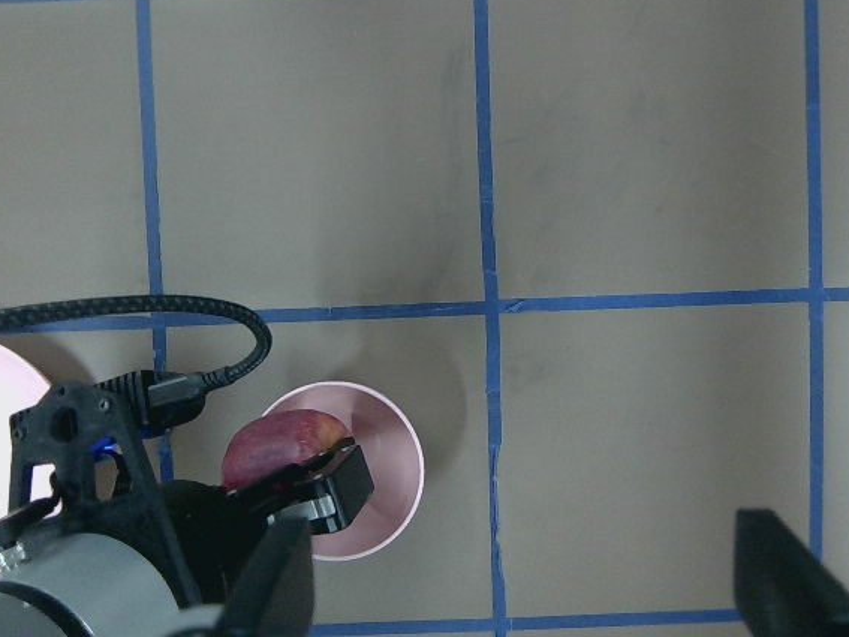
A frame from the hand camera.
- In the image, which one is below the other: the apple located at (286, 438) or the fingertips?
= the fingertips
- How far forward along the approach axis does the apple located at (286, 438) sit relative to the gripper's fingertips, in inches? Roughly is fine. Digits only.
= 8
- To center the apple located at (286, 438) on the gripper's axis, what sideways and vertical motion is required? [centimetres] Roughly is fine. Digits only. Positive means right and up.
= [-11, -5]
